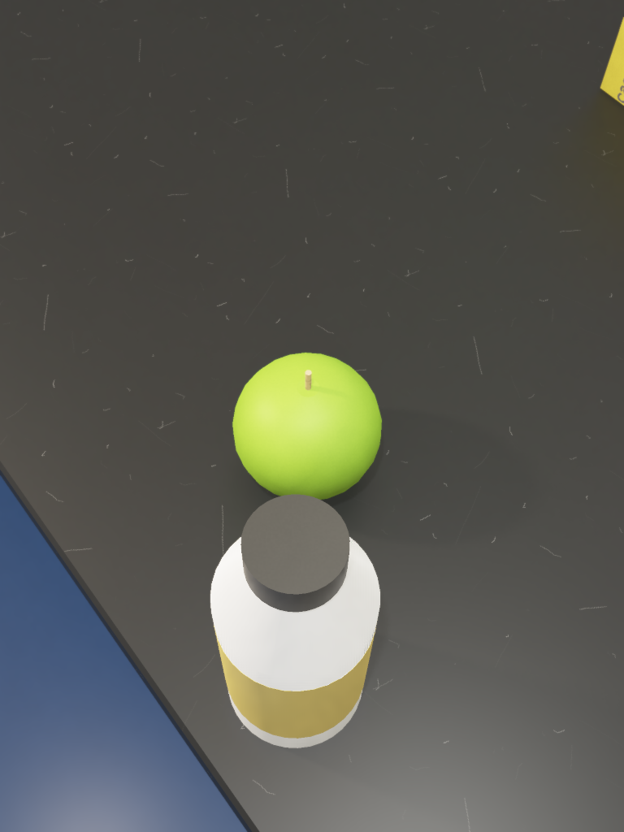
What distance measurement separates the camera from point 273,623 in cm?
25.5

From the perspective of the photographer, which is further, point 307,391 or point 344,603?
point 307,391

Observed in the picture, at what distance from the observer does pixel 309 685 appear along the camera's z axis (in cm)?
27.0

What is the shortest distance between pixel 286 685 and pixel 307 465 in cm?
10.2

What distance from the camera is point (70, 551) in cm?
37.6

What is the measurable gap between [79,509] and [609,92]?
1.308ft

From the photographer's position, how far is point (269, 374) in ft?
1.191

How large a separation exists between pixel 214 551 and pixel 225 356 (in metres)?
0.102

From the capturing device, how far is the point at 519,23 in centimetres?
58.5

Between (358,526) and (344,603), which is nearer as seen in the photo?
(344,603)

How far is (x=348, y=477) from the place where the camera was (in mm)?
361

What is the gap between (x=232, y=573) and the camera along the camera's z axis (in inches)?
10.49

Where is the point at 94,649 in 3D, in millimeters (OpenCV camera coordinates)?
(-264, 284, 1093)

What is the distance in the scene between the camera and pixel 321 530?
249 mm

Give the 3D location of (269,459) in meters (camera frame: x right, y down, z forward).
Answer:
(-0.017, 0.017, 0.354)

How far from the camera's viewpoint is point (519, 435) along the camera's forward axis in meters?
0.411

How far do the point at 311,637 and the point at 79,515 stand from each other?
164 mm

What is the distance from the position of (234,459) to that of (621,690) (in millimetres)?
185

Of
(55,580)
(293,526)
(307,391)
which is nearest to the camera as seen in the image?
(293,526)

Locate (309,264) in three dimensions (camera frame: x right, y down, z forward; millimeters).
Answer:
(-1, -79, 467)

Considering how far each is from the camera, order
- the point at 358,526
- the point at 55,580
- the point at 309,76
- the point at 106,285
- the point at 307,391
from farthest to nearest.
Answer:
the point at 55,580 → the point at 309,76 → the point at 106,285 → the point at 358,526 → the point at 307,391

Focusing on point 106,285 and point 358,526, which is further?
point 106,285

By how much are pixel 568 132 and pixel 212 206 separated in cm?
21.4
